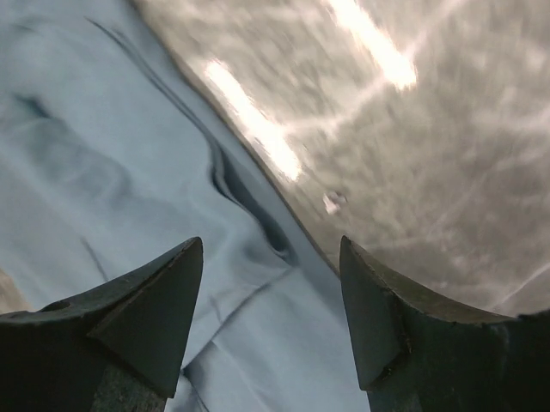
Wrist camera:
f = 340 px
measured depth of the grey-blue cloth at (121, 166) = 23.4 centimeters
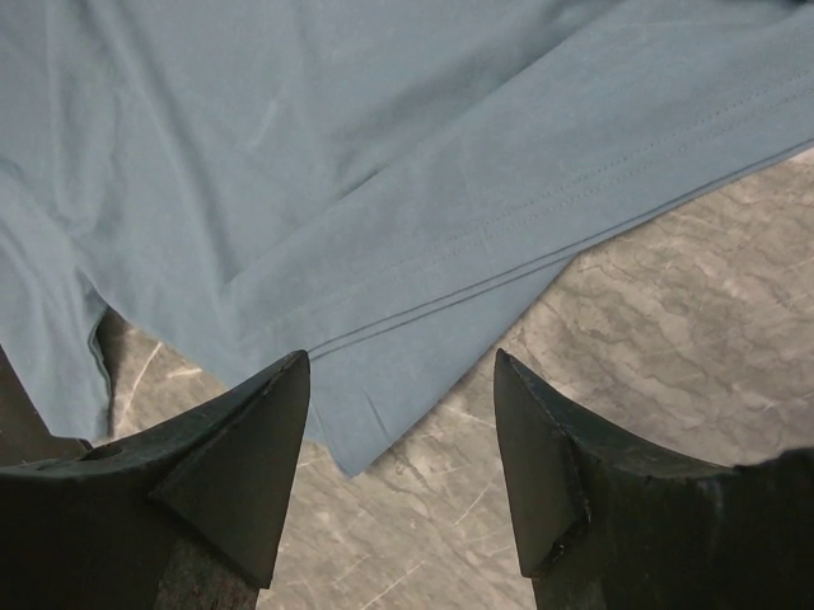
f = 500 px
measured depth of the cloth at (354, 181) = 24.7 centimeters
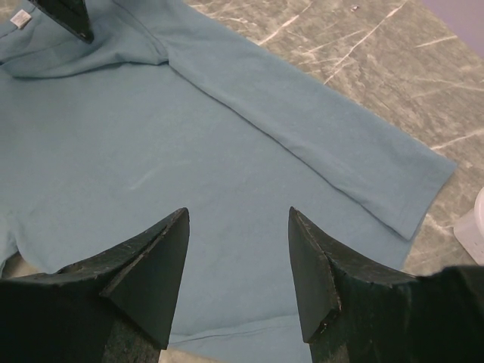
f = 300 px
measured depth of the cloth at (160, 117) = 40.3 centimeters
